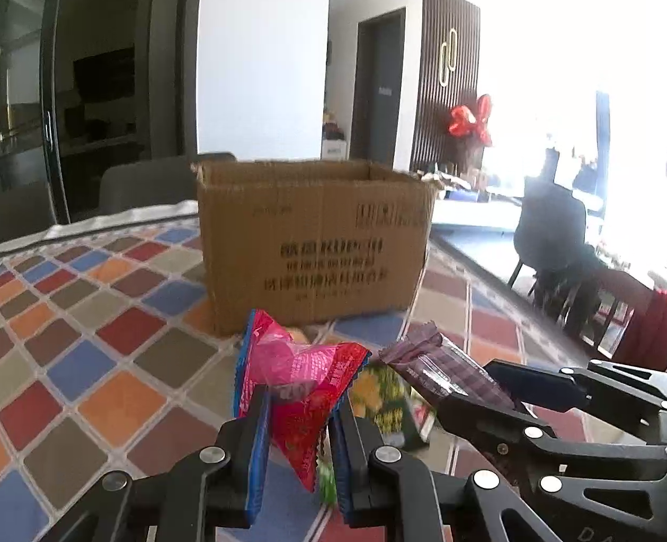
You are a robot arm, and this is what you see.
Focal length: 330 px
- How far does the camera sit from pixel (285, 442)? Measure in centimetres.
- ~10.2 centimetres.
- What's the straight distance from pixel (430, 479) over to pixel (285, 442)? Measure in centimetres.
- ~5.6 centimetres.
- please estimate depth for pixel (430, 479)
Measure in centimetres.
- ~6.6 centimetres.
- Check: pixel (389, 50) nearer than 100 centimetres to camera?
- No.
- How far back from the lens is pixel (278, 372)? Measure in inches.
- ~4.4 inches.
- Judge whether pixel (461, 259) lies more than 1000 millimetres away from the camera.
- No.
